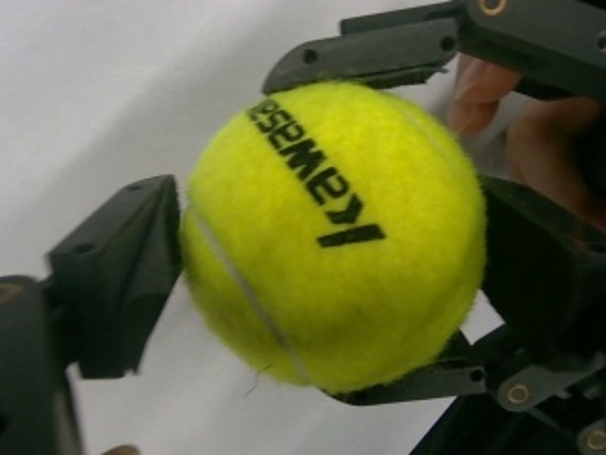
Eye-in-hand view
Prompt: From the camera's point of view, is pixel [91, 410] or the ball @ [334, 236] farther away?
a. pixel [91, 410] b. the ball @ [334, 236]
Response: a

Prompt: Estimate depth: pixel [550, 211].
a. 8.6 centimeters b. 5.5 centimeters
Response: a

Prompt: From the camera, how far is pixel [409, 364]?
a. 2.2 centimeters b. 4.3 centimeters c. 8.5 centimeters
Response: c

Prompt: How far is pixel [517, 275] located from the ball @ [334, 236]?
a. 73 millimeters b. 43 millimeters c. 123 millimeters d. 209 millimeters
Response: b

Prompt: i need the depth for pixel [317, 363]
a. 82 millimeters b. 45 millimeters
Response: a

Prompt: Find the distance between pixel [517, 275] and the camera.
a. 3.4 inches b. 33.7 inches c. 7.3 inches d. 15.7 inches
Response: a

